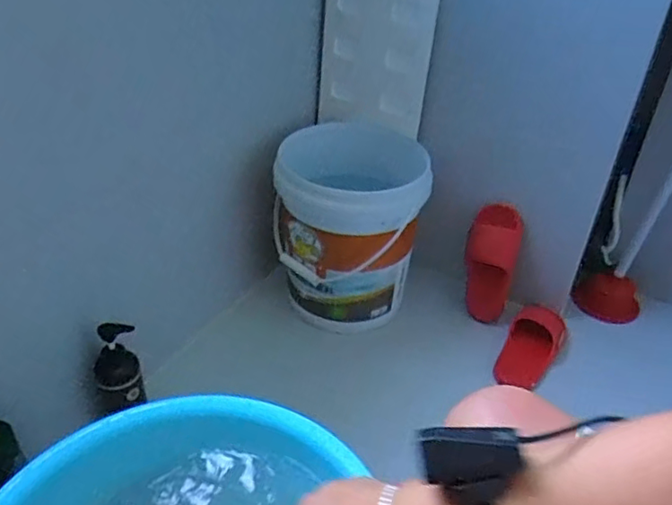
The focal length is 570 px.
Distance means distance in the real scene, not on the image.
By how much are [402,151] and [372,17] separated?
0.293 metres

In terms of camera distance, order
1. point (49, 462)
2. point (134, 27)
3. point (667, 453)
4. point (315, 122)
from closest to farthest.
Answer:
point (667, 453) < point (49, 462) < point (134, 27) < point (315, 122)

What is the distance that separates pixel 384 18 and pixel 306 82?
0.681ft

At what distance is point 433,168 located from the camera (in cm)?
115.1

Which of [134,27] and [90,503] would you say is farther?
[134,27]

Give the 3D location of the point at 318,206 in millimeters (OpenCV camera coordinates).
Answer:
(-30, -83, 1030)

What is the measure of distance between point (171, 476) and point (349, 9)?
0.925m

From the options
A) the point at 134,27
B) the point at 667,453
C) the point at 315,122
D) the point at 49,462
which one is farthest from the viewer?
the point at 315,122

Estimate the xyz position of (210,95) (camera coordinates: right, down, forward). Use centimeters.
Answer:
(-26.5, -33.3, 123.5)

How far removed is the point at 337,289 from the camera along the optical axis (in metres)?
1.160

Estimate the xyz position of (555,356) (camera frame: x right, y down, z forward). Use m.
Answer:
(0.481, 0.226, 1.222)

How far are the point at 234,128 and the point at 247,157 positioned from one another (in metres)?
0.072

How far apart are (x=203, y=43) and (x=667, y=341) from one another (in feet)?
4.006

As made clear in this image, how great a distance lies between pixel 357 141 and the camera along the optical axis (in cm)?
128.9

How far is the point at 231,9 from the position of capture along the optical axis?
110.6 centimetres

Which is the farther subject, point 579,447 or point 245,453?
point 245,453

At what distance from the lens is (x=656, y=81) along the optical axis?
1253mm

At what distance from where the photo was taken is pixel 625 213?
4.667 ft

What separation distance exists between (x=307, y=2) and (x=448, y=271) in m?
0.641

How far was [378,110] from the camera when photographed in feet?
4.159

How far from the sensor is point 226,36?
1148 millimetres

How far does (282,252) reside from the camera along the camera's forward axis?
1.178 metres
